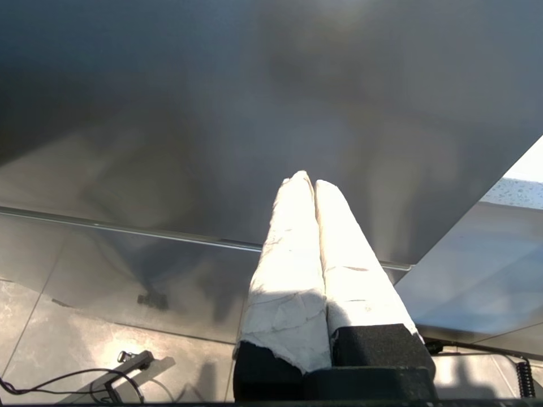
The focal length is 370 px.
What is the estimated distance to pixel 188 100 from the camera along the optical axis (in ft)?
0.639

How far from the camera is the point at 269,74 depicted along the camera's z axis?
0.567 ft

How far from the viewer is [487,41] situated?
143mm

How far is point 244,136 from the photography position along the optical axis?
211 millimetres

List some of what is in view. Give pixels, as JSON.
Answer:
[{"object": "floor", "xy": [82, 379]}]

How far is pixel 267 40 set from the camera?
158mm

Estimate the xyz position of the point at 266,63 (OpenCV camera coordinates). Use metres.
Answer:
(-0.002, -0.064, 0.168)

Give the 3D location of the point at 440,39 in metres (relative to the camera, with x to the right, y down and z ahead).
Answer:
(0.067, -0.065, 0.146)

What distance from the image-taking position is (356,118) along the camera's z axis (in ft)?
0.614

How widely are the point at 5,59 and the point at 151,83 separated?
0.080m

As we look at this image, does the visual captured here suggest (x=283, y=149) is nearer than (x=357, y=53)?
No

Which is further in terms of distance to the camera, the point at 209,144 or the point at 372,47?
the point at 209,144

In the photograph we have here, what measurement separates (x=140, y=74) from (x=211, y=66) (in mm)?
39

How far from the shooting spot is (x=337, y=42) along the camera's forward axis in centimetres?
15.4

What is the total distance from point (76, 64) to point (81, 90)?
1.8 cm

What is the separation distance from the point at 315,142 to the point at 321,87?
1.49 inches

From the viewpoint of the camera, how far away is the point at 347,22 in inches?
5.74
